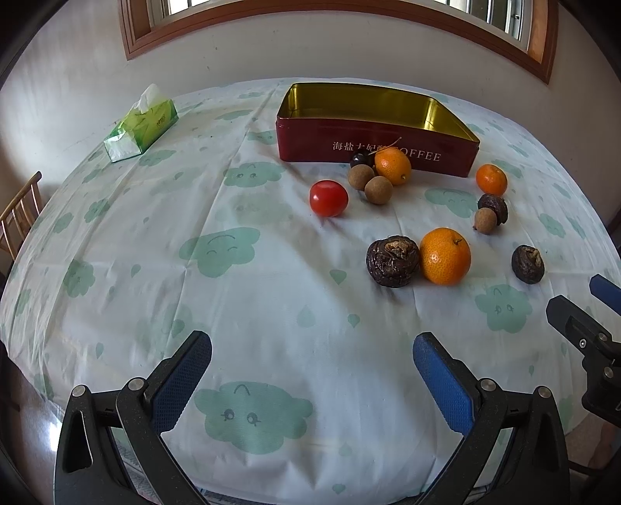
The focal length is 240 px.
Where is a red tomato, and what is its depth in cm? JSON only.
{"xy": [328, 197], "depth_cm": 17.8}
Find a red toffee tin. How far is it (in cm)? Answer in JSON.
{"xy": [310, 139], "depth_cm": 21.5}
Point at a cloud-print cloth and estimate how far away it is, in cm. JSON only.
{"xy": [233, 248], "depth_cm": 17.8}
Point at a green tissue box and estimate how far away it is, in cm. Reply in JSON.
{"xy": [142, 124], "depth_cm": 27.6}
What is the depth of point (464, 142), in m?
0.198
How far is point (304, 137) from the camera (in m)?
0.214
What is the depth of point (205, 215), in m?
0.200
